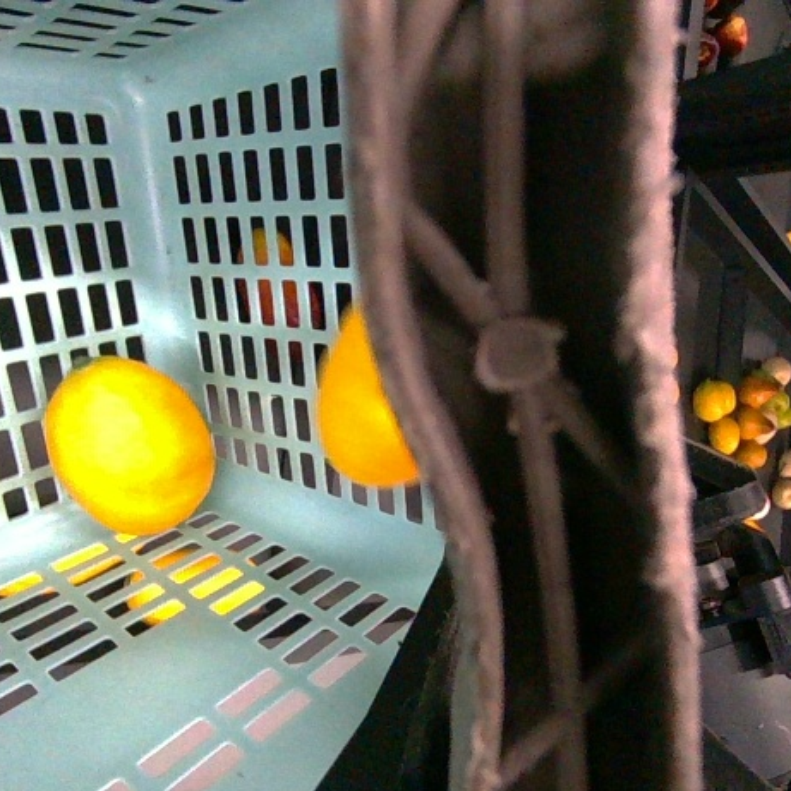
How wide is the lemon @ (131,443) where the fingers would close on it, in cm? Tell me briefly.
Roughly 8.0 cm.
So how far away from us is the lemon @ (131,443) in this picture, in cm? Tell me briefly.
Close to 29.0 cm.
